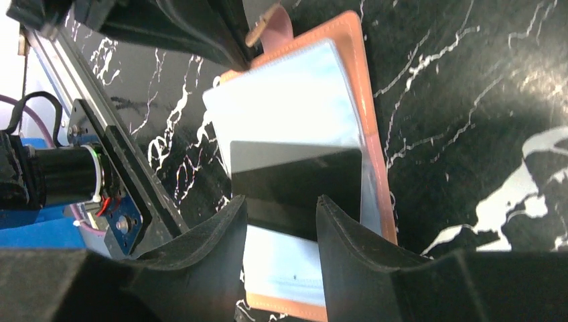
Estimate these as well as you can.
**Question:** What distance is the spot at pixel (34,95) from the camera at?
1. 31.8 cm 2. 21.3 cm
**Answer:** 1.

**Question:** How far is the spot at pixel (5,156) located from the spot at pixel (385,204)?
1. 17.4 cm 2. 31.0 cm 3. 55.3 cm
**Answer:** 2.

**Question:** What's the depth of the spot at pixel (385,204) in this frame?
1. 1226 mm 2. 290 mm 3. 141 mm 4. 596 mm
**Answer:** 3.

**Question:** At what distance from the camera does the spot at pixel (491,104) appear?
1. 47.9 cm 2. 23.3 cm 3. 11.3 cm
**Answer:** 3.

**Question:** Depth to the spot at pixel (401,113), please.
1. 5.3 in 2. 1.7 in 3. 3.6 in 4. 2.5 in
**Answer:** 1.

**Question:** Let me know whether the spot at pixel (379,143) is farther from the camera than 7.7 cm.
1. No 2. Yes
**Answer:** 2.

